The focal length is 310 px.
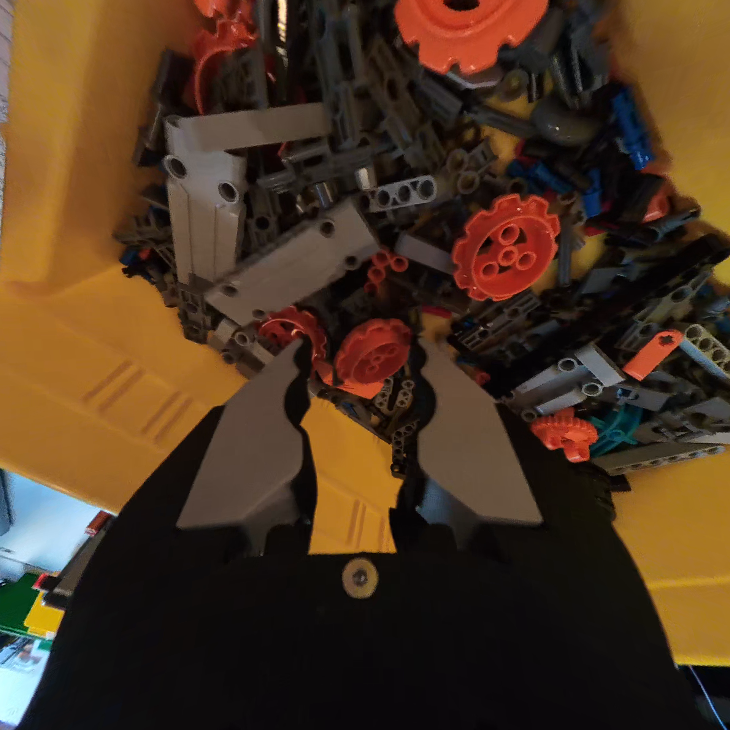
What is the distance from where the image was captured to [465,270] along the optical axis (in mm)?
119

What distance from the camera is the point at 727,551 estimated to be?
13.0cm

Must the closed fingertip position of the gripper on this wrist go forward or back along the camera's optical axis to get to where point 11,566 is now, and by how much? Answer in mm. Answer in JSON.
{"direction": "forward", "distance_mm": 597}

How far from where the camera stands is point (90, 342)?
129 millimetres

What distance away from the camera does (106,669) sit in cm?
4.1

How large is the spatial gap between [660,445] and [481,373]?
0.10 m

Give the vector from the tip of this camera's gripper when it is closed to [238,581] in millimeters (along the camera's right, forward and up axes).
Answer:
(-19, -103, -48)

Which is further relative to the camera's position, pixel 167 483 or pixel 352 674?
pixel 167 483

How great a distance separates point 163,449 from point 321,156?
129mm

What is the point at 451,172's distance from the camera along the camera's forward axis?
0.11 meters

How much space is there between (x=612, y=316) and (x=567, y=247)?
0.106ft

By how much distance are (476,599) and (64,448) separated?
14.1cm

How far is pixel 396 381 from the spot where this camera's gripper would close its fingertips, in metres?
0.04

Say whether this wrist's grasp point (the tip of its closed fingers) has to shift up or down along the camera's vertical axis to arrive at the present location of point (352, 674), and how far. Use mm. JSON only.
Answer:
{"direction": "down", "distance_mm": 54}

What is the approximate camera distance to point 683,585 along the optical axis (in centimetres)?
13.4

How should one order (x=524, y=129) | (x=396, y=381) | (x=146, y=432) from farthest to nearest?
(x=396, y=381), (x=146, y=432), (x=524, y=129)

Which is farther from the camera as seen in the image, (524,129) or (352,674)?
(524,129)

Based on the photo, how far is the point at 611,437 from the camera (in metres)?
0.16

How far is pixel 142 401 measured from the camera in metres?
0.13

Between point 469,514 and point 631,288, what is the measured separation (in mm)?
114

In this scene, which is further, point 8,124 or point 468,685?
point 8,124

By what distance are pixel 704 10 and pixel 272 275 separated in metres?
0.14

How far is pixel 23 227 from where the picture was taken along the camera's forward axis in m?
0.10

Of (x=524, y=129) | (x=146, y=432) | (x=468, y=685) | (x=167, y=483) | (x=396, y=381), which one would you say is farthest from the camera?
(x=396, y=381)

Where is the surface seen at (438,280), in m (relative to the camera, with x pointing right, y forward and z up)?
(0.032, 0.134, 0.037)

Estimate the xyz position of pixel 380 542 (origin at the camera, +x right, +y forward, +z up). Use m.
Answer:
(0.009, 0.182, -0.106)

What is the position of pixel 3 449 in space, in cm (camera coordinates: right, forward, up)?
(-12.0, 10.2, -2.8)
